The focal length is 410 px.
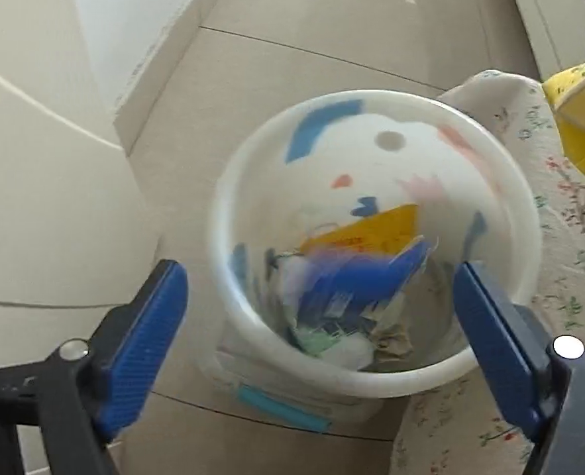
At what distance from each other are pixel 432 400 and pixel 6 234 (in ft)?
0.915

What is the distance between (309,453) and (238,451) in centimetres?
8.2

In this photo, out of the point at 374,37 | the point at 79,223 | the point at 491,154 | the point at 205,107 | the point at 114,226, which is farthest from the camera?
the point at 374,37

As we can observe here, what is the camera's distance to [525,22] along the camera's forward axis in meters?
0.718

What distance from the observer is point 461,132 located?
23.6 centimetres

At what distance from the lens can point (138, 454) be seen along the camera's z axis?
1.344ft

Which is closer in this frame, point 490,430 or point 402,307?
point 490,430

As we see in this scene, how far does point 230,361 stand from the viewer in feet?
1.152

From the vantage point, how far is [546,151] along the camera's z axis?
233 mm

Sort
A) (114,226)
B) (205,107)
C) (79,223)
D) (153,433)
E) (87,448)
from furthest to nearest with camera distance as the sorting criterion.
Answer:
1. (205,107)
2. (153,433)
3. (114,226)
4. (79,223)
5. (87,448)

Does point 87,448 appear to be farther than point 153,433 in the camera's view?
No

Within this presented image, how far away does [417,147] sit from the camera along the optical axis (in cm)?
27.1

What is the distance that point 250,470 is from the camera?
1.390 feet

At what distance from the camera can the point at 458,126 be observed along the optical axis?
236 millimetres

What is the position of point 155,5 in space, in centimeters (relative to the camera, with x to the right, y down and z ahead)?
(-19.7, -30.9, 47.3)

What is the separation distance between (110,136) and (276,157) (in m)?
0.135

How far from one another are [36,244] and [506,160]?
281 mm

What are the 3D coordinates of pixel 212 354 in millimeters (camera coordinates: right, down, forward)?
(-71, 106, 351)

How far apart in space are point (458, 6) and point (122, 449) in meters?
1.068

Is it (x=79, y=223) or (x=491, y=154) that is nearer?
(x=491, y=154)

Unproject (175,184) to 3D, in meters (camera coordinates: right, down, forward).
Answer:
(-0.160, -0.069, 0.541)

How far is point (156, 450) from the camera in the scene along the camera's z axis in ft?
1.365

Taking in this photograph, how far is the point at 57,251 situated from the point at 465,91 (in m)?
0.352
